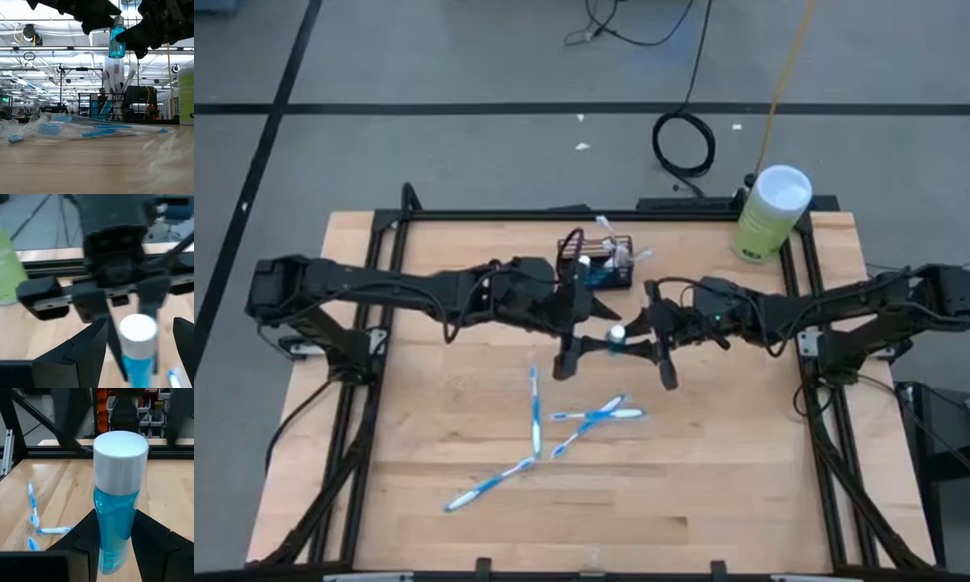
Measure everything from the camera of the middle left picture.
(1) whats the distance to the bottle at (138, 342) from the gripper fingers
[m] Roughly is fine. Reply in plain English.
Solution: Straight-line range from the fingertips to the bottle at (138, 342): 0.02 metres.
